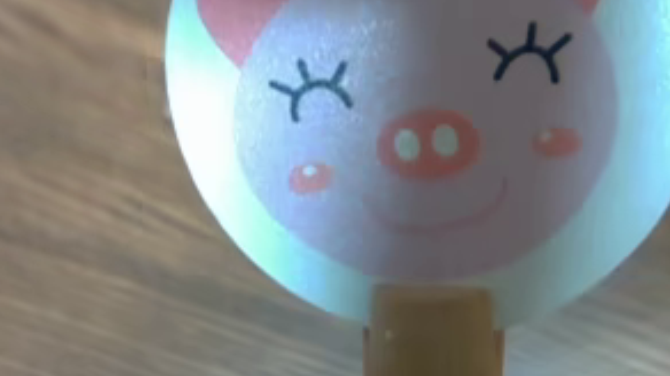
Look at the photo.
(1) how far is it point (200, 63) to point (8, 60)
Answer in centimetres. Round it. Write numbers in words.
Solution: Eighteen centimetres
(2) Which is nearest the camera out of point (361, 33) and point (3, 12)?
Solution: Point (361, 33)
(3) Point (143, 241) is how far from the camera in centimetres? Round it. Write numbers in words.
Solution: Twenty-three centimetres
(4) Could you check which is nearer to the camera, point (636, 63) or point (8, 60)?
Solution: Point (636, 63)
(5) What distance is point (200, 63) from the camera at in centimetres? Round it. Write numbers in words.
Solution: Seven centimetres
